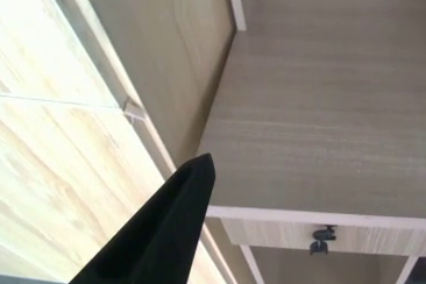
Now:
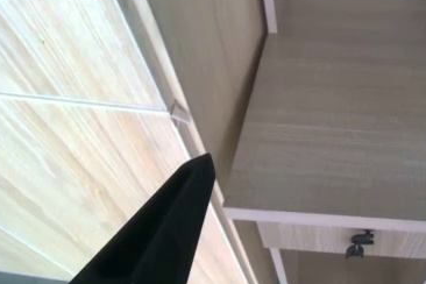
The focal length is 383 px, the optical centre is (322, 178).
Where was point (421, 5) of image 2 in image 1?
[393, 2]
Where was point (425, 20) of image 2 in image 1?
[396, 17]
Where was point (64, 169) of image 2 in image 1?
[27, 167]
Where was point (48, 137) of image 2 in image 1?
[6, 135]
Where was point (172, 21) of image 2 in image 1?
[120, 17]
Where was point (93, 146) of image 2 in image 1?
[52, 143]
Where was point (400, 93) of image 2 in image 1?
[367, 90]
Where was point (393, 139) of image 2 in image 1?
[358, 135]
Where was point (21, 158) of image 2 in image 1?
out of view
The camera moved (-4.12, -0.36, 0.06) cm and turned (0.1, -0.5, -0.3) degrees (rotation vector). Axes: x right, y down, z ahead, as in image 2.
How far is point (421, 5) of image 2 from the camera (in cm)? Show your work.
In image 1: (393, 2)
Lens distortion: small
Without the rotation = (393, 2) rotated by (-0.1, 0.5, 0.3) degrees = (397, 3)
Shift in x = 397 − 421 = -24 px
Pixels from centre = 397 − 322 = 75 px
Depth = (focal length × move right − pixels from centre × move ahead) ÷ shift = (383 × (-4.12) − 75 × 0.06) ÷ (-24) = (-1577.96 − 4.5) ÷ (-24) = -1582.46 ÷ (-24) = 65.9 cm
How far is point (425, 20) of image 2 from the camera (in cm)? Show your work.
In image 1: (396, 17)
Lens distortion: small
Without the rotation = (396, 17) rotated by (-0.1, 0.5, 0.3) degrees = (400, 18)
Shift in x = 400 − 425 = -25 px
Pixels from centre = 400 − 322 = 78 px
Depth = (focal length × move right − pixels from centre × move ahead) ÷ shift = (383 × (-4.12) − 78 × 0.06) ÷ (-25) = (-1577.96 − 4.68) ÷ (-25) = -1582.64 ÷ (-25) = 63.3 cm
